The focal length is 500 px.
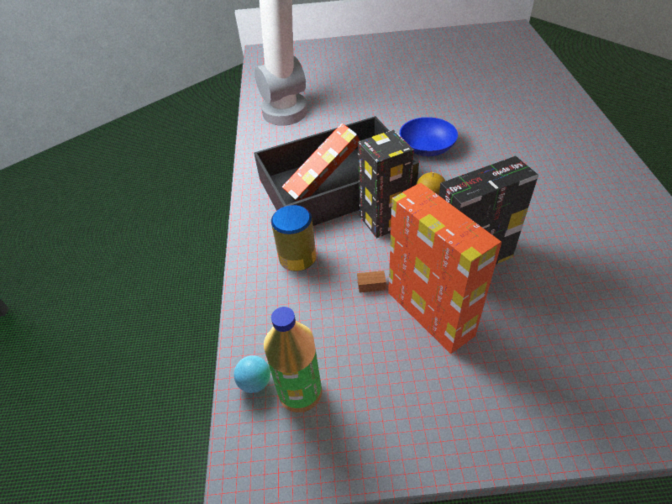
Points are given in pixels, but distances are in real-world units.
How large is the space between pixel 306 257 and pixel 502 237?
35.6 cm

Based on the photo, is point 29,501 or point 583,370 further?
point 29,501

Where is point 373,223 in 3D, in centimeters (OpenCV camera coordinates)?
(7.4, -5.7, 98.2)

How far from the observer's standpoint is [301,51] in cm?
156.4

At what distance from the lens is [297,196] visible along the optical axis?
1039mm

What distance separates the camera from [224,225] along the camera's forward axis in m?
2.412

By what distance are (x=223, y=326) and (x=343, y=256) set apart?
26.5 centimetres

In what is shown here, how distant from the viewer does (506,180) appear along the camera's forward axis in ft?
2.600

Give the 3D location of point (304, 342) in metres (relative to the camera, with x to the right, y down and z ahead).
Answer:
(-0.042, 0.120, 0.657)

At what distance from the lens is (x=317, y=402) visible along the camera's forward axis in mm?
766

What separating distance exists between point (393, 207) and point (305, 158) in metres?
0.465

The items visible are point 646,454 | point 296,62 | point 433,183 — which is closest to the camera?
point 646,454

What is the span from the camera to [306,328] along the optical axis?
0.679 metres

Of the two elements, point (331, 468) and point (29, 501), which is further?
point (29, 501)

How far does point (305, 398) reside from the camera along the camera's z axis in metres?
0.731

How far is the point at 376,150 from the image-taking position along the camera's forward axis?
0.880 metres

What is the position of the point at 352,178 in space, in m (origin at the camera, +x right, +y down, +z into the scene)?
(0.037, -0.167, 1.126)

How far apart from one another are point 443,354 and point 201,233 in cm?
179.4

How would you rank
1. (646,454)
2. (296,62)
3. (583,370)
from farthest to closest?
(296,62) → (583,370) → (646,454)

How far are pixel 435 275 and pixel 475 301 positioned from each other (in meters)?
0.070

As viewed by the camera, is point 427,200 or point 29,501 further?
point 29,501

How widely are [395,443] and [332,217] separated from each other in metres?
0.483

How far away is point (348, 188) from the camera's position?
100.2 cm
